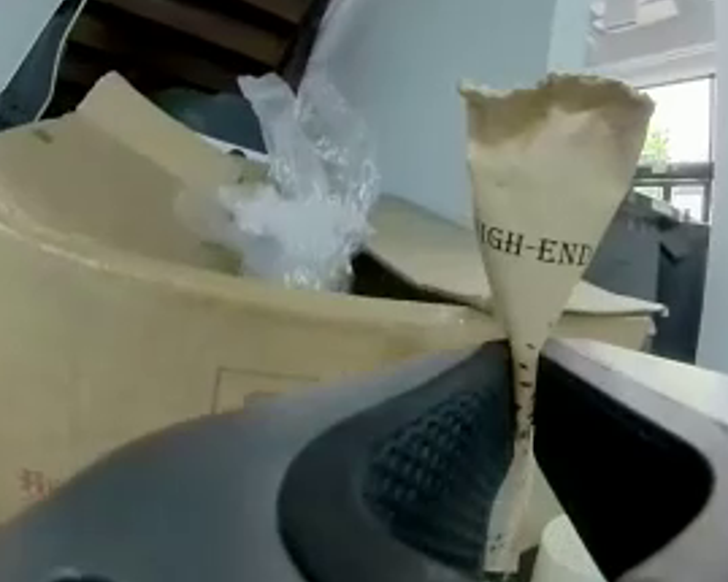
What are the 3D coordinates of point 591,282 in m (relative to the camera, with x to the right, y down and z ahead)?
(0.505, 0.006, 0.850)

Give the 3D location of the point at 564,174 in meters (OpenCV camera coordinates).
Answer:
(0.047, -0.026, 0.086)

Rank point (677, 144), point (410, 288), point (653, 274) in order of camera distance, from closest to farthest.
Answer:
point (410, 288), point (653, 274), point (677, 144)

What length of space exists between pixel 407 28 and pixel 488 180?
1.186 m

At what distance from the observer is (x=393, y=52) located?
3.560ft

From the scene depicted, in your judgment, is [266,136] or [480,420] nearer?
[480,420]

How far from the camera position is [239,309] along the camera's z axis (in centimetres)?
20.4

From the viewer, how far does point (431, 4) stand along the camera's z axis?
91.5 cm

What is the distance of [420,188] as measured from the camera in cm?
85.5

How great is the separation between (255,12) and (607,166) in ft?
6.520

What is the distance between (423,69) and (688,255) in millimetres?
1146

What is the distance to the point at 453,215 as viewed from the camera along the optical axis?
0.741 metres

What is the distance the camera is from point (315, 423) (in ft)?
0.283

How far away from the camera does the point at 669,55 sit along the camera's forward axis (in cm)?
229.1

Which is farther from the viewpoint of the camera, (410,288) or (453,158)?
(453,158)

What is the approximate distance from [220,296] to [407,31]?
1124 millimetres

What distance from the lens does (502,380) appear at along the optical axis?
103mm

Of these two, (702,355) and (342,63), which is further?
(342,63)

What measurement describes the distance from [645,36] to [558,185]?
3738 mm

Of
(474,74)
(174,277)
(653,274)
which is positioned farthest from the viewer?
(653,274)

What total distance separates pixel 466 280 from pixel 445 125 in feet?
1.945

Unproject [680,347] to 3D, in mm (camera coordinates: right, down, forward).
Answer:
(1013, 266, 1143)

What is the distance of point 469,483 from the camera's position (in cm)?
10.1
